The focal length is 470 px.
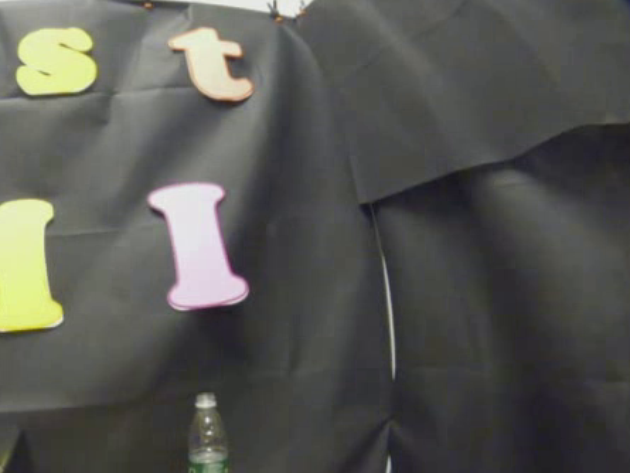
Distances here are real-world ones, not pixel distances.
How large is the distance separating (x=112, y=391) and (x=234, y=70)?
0.971 m

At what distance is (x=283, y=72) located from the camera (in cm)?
123.6

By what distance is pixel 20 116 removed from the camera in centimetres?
83.4

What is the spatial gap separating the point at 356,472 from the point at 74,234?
90.1 cm

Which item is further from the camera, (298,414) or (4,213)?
(298,414)

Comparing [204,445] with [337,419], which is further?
[337,419]

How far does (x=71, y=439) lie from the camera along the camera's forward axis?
2.226 feet

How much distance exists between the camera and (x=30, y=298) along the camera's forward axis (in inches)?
28.78

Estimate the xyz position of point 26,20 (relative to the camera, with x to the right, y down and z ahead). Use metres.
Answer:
(-0.636, -0.710, 0.921)

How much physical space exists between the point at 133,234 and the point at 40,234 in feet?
0.634

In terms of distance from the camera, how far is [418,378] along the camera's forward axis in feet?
3.299

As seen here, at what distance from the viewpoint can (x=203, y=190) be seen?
98.2 cm

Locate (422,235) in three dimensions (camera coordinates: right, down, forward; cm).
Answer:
(25.3, -1.4, 103.5)

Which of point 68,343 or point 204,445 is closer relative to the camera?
point 204,445

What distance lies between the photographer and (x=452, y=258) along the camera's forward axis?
3.169ft

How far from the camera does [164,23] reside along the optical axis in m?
1.137

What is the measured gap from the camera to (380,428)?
3.412ft

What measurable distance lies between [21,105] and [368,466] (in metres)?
1.269

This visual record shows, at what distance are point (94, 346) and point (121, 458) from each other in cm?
26.3

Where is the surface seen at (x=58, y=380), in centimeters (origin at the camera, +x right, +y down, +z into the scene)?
(-46.9, 30.4, 70.4)

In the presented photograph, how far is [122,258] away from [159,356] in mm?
237

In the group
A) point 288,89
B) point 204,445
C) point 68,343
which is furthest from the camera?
point 288,89

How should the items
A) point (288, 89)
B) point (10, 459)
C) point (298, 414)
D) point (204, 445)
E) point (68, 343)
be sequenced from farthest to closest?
point (288, 89) > point (298, 414) > point (68, 343) > point (204, 445) > point (10, 459)
